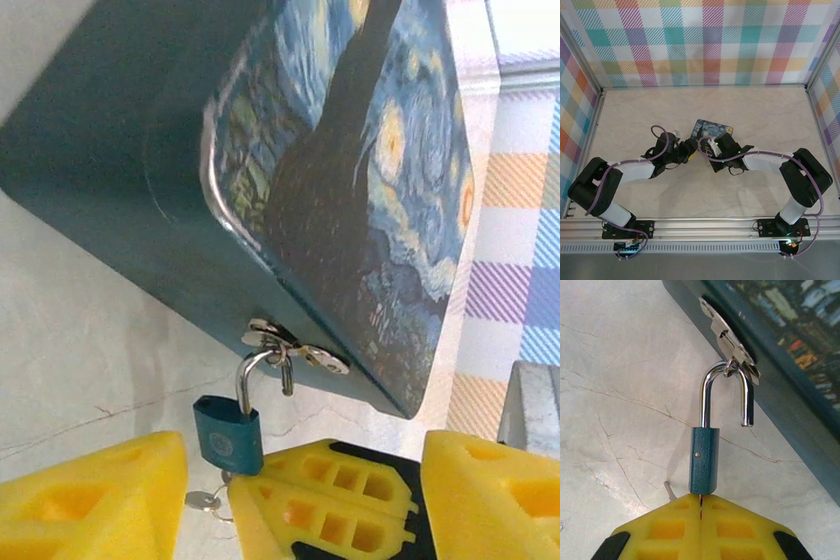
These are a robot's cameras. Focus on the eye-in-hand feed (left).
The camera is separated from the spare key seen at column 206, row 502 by 197 millimetres.
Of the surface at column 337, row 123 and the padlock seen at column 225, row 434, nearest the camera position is the surface at column 337, row 123.
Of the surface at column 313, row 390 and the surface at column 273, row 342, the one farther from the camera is the surface at column 313, row 390.
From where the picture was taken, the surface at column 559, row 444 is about 108 millimetres away.
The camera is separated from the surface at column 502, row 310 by 670 millimetres.
